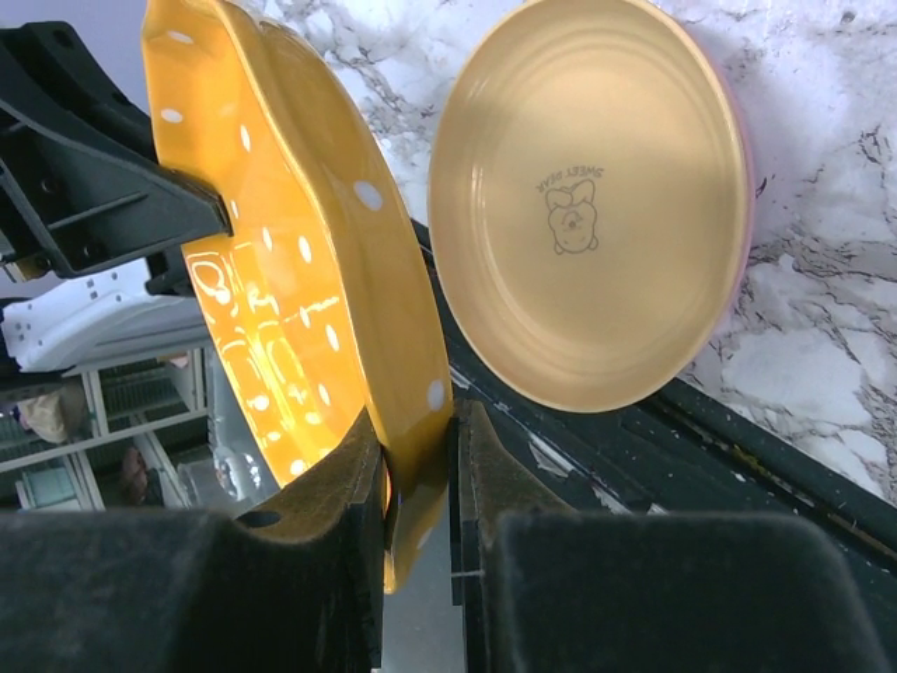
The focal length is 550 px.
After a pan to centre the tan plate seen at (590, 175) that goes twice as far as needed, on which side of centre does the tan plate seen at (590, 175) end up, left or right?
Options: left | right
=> left
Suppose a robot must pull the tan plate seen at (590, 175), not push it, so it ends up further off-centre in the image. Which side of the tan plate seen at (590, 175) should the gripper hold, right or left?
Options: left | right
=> right
